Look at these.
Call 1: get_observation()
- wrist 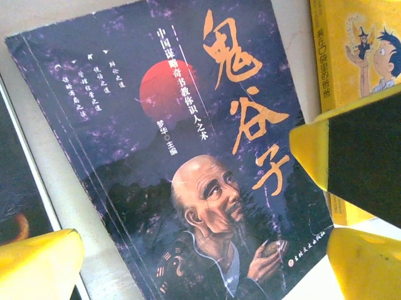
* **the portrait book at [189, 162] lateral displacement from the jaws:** 1 centimetre left
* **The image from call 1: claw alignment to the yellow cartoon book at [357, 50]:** 14 centimetres right and 6 centimetres up
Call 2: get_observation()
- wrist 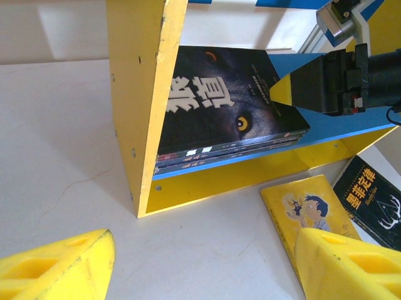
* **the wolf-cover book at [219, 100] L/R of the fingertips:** Right
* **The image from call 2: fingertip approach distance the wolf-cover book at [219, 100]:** 23 centimetres
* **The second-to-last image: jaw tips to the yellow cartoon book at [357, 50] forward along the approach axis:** 17 centimetres
